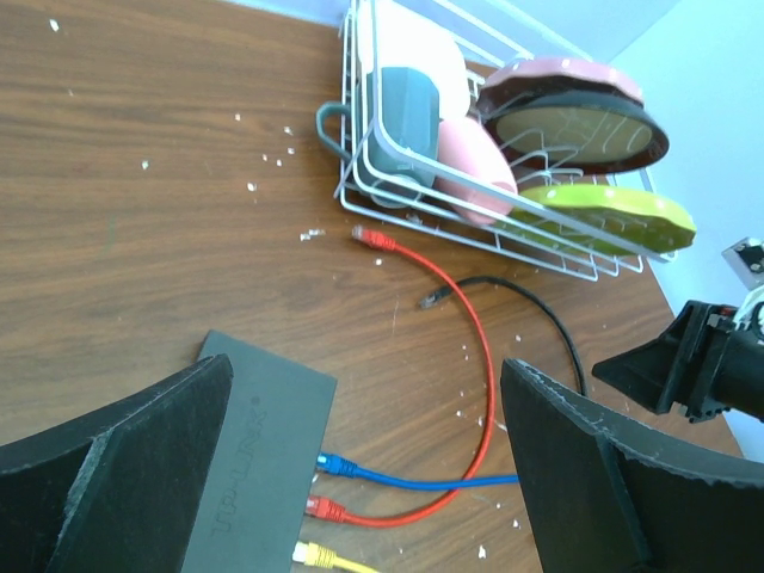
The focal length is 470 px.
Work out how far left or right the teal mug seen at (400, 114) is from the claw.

2.0 centimeters to the right

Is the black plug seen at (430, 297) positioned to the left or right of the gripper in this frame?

right

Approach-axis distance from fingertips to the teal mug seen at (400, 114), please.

30.0 centimeters

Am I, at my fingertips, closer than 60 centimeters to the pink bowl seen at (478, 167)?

yes

